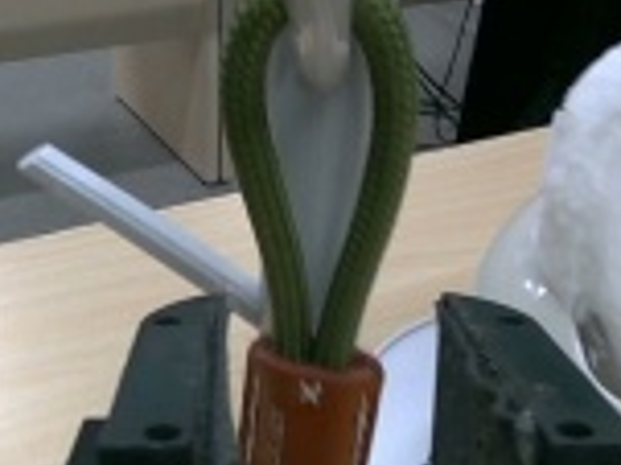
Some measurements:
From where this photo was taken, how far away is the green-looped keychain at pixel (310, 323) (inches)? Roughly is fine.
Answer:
6 in
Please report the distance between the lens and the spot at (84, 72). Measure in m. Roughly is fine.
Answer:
2.48 m
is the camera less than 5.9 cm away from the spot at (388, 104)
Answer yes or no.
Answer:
no
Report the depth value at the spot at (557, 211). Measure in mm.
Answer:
235 mm
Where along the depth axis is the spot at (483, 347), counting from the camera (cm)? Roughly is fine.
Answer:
9 cm
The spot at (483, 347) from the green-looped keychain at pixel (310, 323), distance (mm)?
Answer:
63 mm
